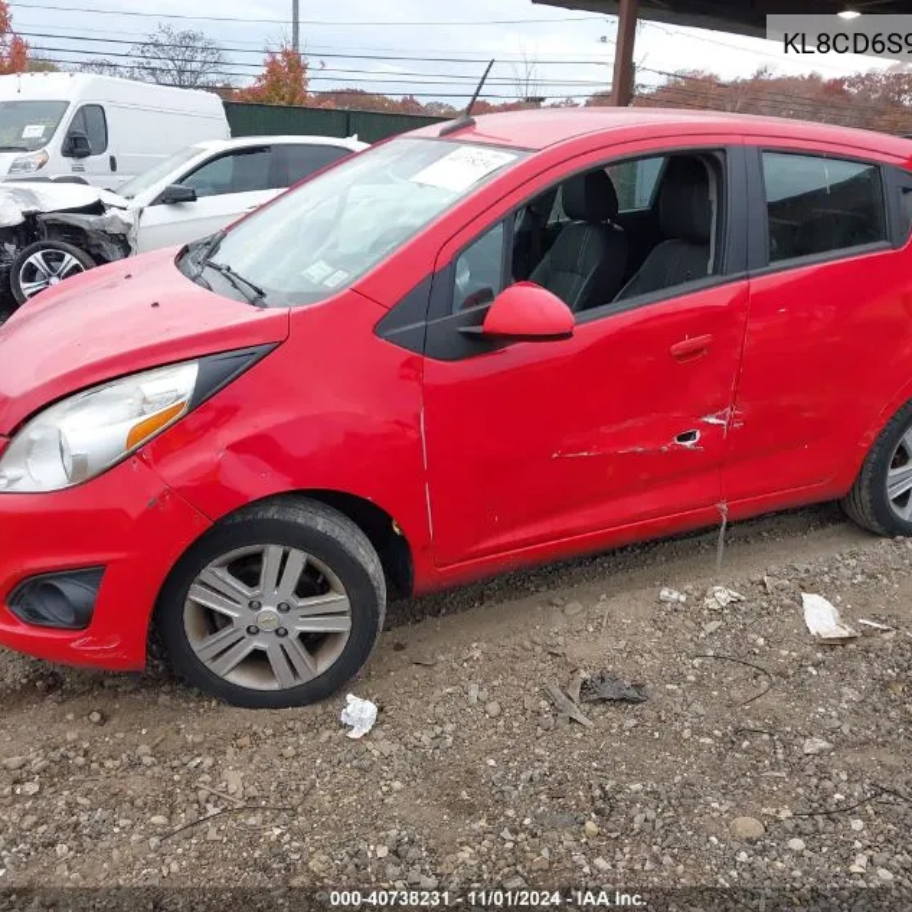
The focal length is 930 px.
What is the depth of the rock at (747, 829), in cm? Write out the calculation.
Edge pixels: (729, 828), (765, 828)
True size ≈ 9.2 cm
Size in the image = 765 − 729 = 36 px
Depth = focal length × true size ÷ size in the image = 930 × 9.2 ÷ 36 = 237.7 cm
